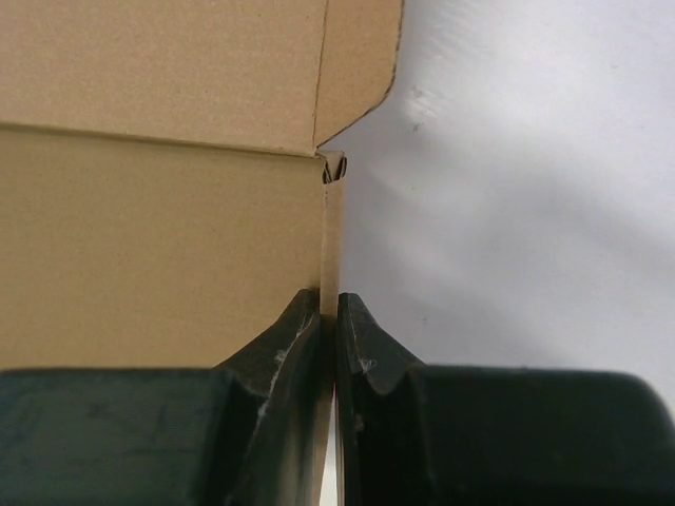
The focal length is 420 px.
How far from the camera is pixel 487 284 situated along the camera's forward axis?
6.57 inches

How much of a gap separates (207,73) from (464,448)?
149 millimetres

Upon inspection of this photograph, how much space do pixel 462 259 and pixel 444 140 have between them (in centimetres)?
4.7

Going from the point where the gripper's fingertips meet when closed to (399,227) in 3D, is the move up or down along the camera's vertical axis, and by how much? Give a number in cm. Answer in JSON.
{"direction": "up", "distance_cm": 2.8}

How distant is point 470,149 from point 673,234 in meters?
0.087

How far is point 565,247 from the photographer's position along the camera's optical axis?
161mm

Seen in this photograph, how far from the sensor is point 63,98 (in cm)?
15.3

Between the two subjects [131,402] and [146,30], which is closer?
[131,402]

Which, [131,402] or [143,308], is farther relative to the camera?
[143,308]

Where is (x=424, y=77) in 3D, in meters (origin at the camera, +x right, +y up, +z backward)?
(0.033, 0.064, -0.151)

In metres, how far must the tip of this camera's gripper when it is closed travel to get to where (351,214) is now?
0.039

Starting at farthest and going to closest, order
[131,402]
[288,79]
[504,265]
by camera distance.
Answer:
[504,265], [288,79], [131,402]

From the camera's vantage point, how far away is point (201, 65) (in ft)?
0.476

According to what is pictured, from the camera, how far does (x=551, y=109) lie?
0.492ft

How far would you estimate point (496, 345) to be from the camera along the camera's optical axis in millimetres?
176

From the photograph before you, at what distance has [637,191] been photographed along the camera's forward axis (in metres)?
0.156

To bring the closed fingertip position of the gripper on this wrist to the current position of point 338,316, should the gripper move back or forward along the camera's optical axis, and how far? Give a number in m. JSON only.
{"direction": "back", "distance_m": 0.035}

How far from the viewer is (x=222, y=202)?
0.157 meters

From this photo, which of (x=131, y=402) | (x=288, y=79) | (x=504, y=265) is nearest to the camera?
(x=131, y=402)

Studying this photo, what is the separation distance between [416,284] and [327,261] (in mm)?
45

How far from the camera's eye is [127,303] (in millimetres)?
173

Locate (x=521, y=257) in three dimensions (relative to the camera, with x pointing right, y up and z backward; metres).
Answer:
(0.074, -0.003, -0.163)

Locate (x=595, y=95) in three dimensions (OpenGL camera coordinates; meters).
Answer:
(0.095, 0.057, -0.149)

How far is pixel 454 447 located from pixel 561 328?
16.7 centimetres

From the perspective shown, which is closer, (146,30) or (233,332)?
(146,30)

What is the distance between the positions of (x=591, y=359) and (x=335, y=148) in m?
0.141

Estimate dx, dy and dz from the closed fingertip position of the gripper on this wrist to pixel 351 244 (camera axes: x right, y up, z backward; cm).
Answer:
(1.0, 2.2, -2.1)
